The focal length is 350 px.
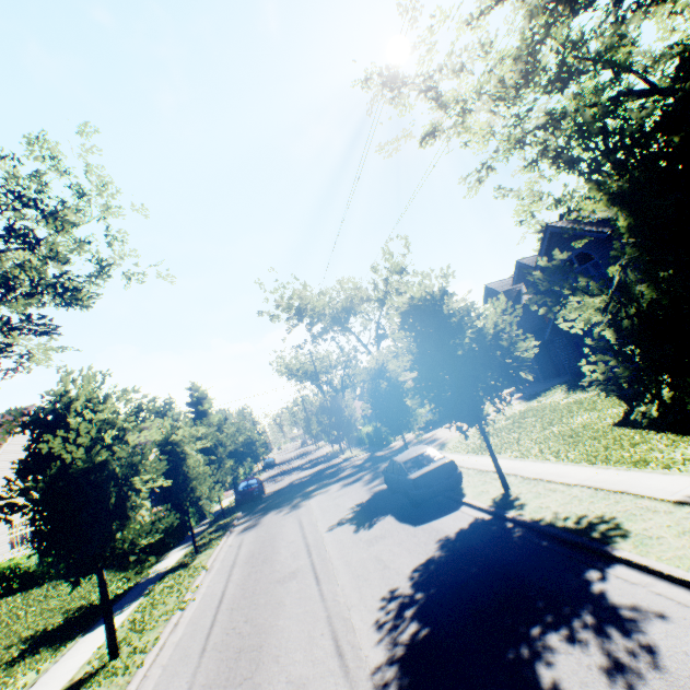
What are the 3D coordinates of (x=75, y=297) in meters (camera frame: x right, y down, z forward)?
(-9.53, -1.65, 12.40)

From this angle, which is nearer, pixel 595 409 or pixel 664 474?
pixel 664 474

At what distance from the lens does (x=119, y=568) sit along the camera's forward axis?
17.6 meters

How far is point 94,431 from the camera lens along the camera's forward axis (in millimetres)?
8075

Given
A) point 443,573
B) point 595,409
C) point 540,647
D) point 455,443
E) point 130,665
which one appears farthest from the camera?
point 455,443

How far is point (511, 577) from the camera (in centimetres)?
636

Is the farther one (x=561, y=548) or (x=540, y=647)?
(x=561, y=548)

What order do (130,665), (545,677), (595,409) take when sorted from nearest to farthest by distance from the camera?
1. (545,677)
2. (130,665)
3. (595,409)

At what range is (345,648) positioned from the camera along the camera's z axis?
5.98 meters

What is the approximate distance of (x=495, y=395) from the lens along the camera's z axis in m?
10.0

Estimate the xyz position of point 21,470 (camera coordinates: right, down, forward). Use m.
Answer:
(-7.60, 2.97, 8.21)

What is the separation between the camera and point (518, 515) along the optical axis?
8498mm

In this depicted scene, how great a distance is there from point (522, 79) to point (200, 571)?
19.1m

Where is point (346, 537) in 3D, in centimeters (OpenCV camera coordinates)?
(4, 637, 1153)

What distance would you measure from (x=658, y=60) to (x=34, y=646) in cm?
2411

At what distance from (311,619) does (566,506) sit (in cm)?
622

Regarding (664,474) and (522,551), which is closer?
(522,551)

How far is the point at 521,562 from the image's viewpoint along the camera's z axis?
6731 millimetres

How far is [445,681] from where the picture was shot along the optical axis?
4.62 m

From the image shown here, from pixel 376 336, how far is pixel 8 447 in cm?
3153

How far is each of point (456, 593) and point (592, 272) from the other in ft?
58.0

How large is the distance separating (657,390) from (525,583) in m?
4.00

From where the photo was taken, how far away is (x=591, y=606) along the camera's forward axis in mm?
5057
